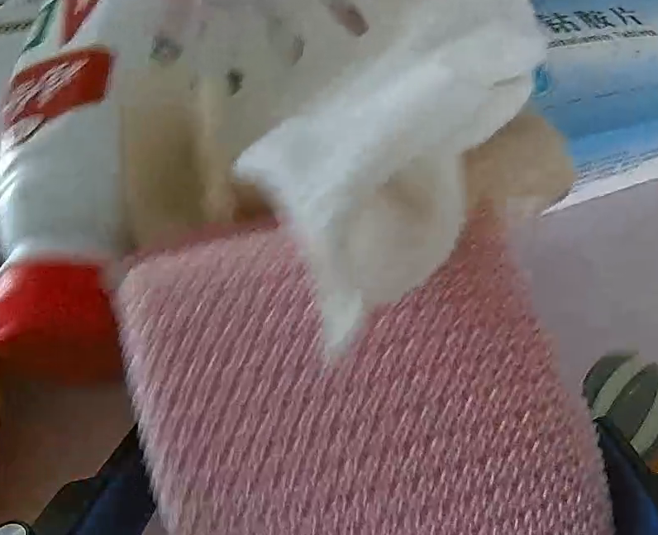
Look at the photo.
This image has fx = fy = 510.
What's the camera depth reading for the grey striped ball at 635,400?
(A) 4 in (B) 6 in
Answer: A
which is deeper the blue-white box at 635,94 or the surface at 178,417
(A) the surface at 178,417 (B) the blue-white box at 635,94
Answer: B
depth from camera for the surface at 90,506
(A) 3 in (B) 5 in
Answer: A
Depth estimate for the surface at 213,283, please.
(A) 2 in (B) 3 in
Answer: B
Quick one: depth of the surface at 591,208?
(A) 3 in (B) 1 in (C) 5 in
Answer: C
